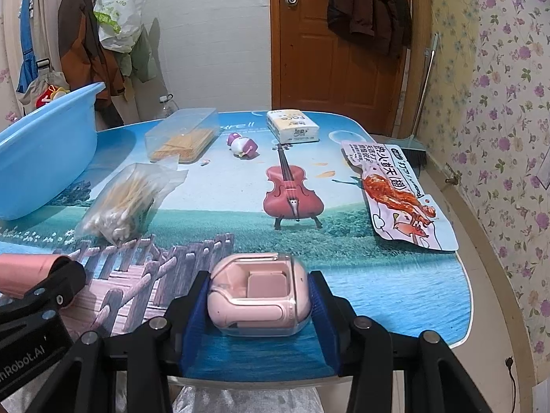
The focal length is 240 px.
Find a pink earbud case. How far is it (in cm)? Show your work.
Location: (256, 304)
Opposite edges: (208, 294), (309, 294)
Size in the image = 309 - 208 = 101 px
True size: about 4.4 cm
Distance = focal length * true size / size in the image = 240 * 4.4 / 101 = 10.5 cm
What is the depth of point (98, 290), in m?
0.125
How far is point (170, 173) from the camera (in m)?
0.224
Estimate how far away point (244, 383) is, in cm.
9.0
